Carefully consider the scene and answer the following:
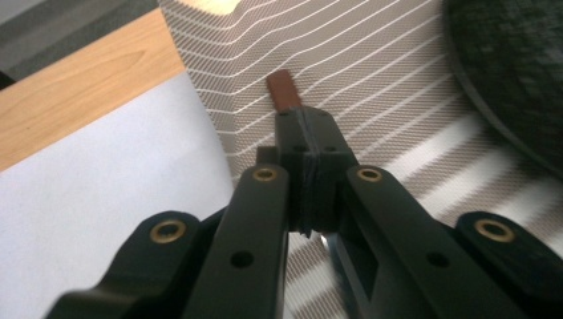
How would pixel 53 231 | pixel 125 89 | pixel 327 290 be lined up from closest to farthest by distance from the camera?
pixel 327 290 < pixel 53 231 < pixel 125 89

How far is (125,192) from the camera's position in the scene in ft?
0.540

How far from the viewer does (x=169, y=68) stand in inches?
8.55

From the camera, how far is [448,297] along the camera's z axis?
0.151 ft

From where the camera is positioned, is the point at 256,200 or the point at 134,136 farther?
the point at 134,136

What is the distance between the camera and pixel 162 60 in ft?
0.727

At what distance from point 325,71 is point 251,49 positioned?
2.03 inches

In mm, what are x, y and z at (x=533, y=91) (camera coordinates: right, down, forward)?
(123, -34, 140)

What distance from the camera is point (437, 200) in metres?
0.140

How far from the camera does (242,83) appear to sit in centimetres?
18.0

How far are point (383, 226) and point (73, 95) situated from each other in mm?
248

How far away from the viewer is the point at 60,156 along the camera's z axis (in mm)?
179

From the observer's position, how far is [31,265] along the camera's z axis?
155 millimetres

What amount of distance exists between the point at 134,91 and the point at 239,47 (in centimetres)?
8.9

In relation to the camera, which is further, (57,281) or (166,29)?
(166,29)

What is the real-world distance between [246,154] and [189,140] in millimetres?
37

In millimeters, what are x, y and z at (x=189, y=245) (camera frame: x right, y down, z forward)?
(-20, 18, 61)

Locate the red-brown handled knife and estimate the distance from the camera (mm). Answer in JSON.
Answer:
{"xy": [284, 92], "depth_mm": 167}
